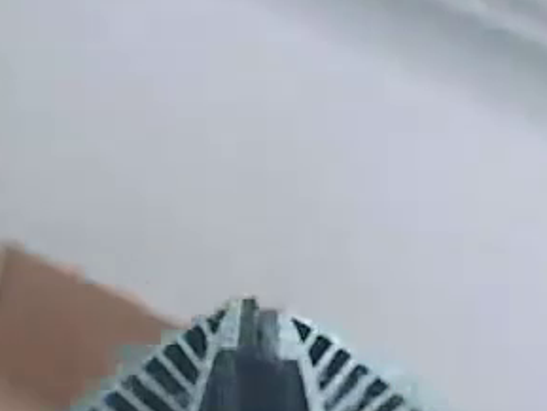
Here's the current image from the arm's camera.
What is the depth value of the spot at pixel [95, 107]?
The estimated depth of the spot at pixel [95, 107] from the camera is 586mm.
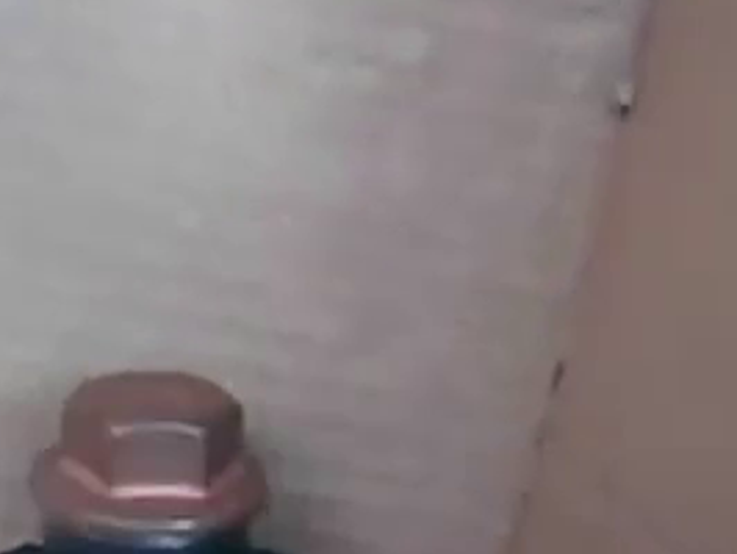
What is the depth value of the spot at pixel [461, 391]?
The estimated depth of the spot at pixel [461, 391] from the camera is 138mm.
